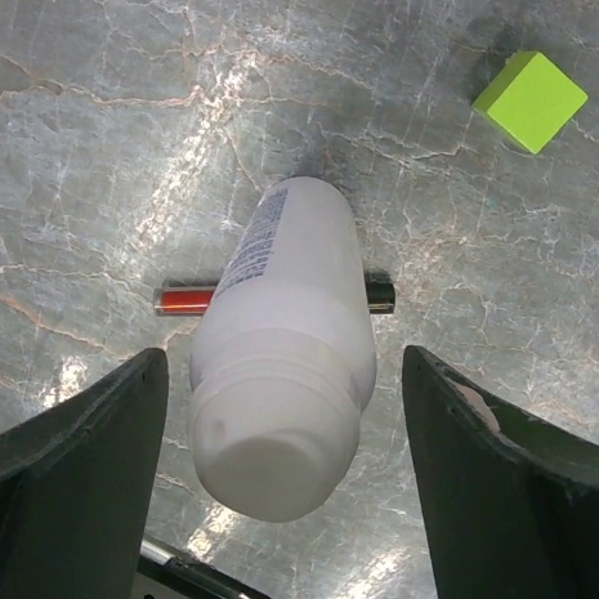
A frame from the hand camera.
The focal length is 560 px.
Input: Would a rule saying the gripper must be to the right of the small green cube at x=528, y=102, in the camera's view, be satisfied?
Output: no
Input: With pixel rows counted downward from the top edge, which has the larger row number, the small green cube at x=528, y=102 or the white bottle at x=282, y=354?
Output: the white bottle
Input: If the camera pans steadily, which direction, right or left, makes the small green cube at x=528, y=102 drop out of view soonest?
Output: left
Input: Would the small green cube at x=528, y=102 need a longer hook than the white bottle at x=282, y=354 to pull it in to the camera?
Output: yes
